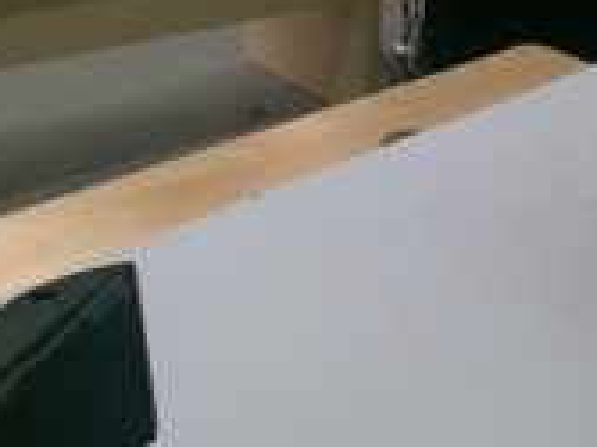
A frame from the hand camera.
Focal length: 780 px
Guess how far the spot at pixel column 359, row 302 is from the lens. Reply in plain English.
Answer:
Looks like 37.8 cm.
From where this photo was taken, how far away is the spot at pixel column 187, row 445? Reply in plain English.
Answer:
Depth: 30.7 cm.
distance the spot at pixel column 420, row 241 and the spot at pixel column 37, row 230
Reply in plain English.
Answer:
Around 21.9 cm.
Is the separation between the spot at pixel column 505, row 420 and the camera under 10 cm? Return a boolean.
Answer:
False
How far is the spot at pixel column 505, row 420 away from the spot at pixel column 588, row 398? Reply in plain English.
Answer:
About 4.0 cm.
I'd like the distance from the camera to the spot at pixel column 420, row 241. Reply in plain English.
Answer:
Somewhere near 42.1 cm.
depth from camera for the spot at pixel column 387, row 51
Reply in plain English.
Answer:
Looks like 209.5 cm.
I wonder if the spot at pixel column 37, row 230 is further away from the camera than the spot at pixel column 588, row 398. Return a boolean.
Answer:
True
